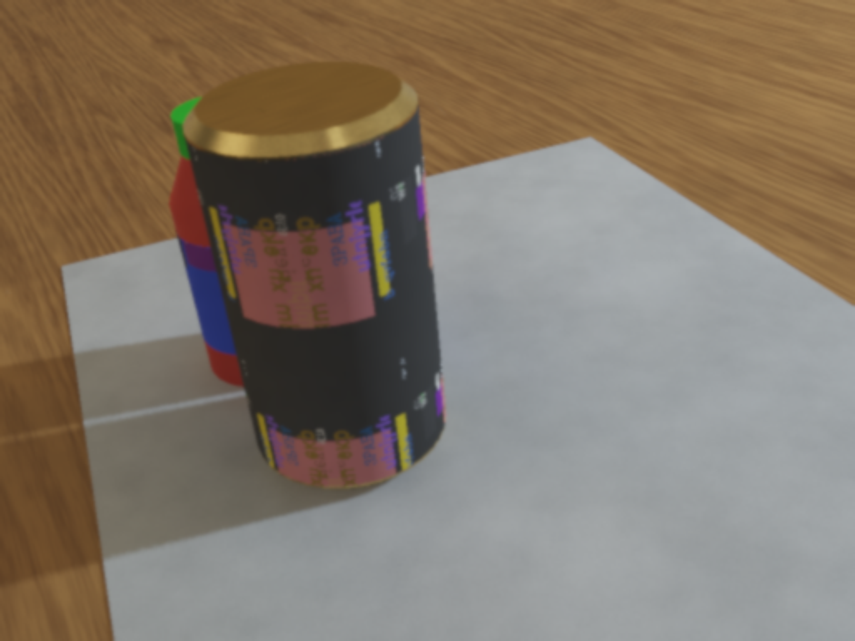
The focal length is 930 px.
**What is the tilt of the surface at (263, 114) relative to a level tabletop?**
0°.

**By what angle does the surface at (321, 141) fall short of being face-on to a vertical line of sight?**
45°.

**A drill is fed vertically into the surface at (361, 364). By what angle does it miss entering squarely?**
90°.

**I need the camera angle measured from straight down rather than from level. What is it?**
57°.

